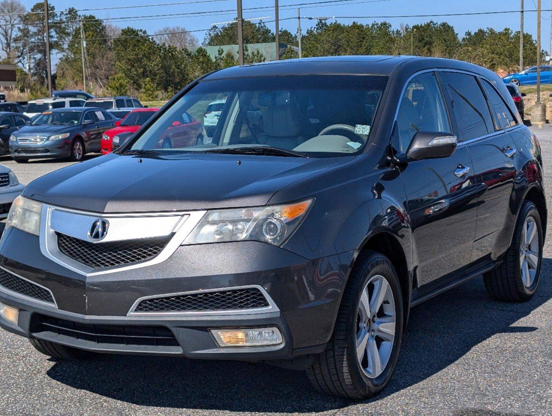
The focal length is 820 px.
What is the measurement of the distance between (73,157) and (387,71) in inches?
830

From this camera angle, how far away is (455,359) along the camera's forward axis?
5.04m

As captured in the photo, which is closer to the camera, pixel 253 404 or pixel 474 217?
pixel 253 404

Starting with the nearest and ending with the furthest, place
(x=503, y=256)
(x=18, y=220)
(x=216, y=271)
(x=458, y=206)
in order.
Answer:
(x=216, y=271)
(x=18, y=220)
(x=458, y=206)
(x=503, y=256)

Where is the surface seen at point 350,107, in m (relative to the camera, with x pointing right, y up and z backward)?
(0.45, 0.61, -4.99)

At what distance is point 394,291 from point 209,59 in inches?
2748

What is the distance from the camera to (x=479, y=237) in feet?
18.6

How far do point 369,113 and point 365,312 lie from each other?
1.27 metres

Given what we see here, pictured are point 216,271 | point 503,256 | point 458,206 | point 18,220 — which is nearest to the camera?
point 216,271

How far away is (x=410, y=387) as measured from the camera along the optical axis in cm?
455

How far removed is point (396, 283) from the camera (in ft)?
14.9

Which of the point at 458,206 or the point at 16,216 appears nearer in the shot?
the point at 16,216

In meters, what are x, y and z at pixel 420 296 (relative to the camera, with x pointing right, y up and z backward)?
(0.88, -0.54, -5.02)

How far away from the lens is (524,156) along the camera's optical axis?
649cm

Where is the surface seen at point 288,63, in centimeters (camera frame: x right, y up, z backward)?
(8, 99, -564)

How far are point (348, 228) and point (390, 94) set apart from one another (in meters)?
1.24

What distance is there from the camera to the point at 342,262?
4.00m

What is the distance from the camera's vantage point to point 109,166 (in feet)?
15.4

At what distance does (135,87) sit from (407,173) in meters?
73.7

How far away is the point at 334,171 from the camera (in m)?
4.24

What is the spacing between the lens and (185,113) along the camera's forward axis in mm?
5589

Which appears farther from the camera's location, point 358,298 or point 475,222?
point 475,222

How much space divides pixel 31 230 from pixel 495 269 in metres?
3.65
